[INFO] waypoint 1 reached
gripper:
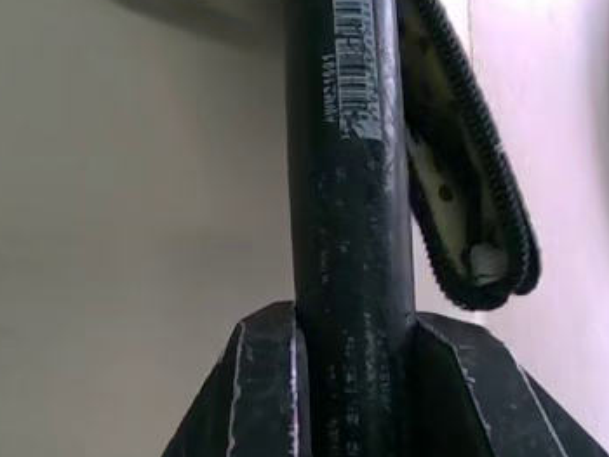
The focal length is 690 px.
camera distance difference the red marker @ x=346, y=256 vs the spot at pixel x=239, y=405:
2.0 centimetres
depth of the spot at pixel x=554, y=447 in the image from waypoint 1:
6.3 centimetres
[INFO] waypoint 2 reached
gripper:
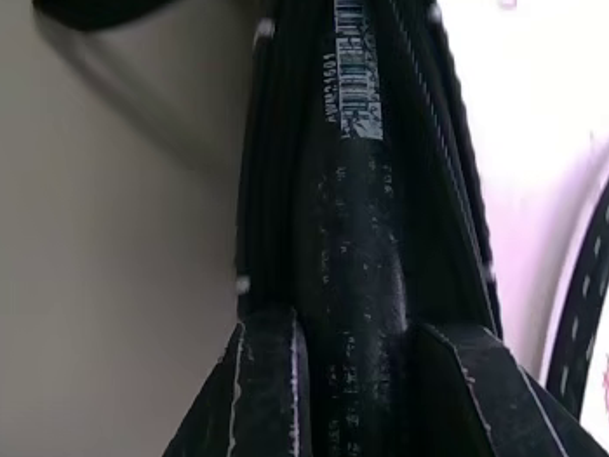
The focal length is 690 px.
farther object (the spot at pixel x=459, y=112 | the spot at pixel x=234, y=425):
The spot at pixel x=459, y=112
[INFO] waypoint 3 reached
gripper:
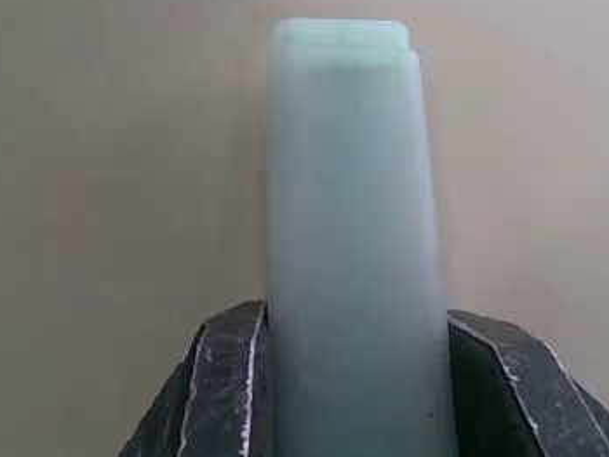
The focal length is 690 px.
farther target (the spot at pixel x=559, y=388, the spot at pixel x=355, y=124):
The spot at pixel x=355, y=124
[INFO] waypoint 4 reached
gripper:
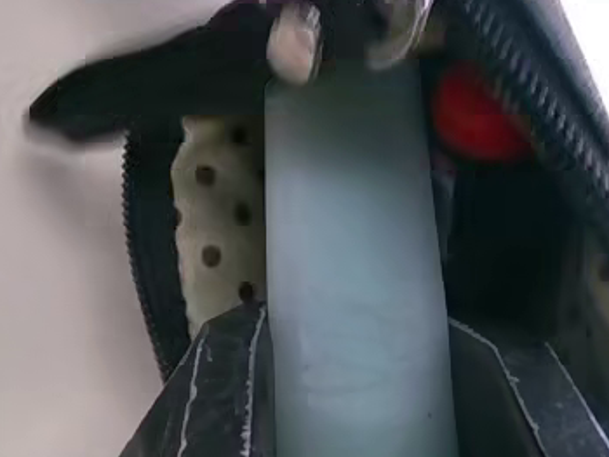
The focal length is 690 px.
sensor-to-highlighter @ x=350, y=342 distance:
8.4 centimetres
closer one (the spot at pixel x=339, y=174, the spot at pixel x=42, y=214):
The spot at pixel x=339, y=174
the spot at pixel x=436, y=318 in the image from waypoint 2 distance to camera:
10.0 centimetres
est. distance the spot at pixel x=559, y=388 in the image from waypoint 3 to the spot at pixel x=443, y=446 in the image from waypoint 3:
1.8 centimetres
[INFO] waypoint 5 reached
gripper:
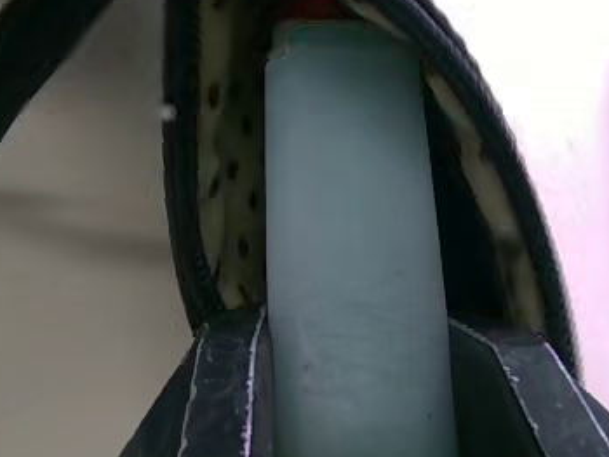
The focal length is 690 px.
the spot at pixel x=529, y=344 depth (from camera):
7.9 centimetres
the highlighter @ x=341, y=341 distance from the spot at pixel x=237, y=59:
4.5 centimetres
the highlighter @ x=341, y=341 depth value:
8.7 centimetres
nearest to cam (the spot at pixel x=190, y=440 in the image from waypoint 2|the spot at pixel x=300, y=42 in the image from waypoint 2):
The spot at pixel x=190, y=440 in the image from waypoint 2
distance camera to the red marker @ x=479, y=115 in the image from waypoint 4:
8.7 centimetres
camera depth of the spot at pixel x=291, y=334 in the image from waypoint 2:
8.5 centimetres
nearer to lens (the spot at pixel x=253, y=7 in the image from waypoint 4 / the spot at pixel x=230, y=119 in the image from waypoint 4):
The spot at pixel x=253, y=7 in the image from waypoint 4
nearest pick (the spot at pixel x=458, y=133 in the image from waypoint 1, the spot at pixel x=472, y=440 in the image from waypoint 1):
The spot at pixel x=472, y=440 in the image from waypoint 1
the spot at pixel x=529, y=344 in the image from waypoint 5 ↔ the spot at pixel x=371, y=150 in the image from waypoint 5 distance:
3.4 centimetres
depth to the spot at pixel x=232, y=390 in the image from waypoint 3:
7.0 centimetres
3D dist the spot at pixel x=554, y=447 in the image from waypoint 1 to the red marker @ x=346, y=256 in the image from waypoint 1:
3.5 centimetres
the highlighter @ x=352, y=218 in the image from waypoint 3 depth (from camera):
9.5 centimetres
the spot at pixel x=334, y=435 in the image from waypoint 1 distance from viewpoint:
7.9 centimetres
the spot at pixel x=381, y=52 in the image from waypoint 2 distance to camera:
10.6 centimetres
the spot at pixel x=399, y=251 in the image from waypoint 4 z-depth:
8.9 centimetres
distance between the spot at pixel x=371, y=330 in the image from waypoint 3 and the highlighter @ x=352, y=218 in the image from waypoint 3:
1.7 centimetres
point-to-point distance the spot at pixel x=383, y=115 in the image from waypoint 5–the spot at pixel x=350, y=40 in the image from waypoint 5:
1.2 centimetres
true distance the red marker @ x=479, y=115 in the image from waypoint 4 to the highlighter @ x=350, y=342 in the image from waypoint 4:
3.3 centimetres
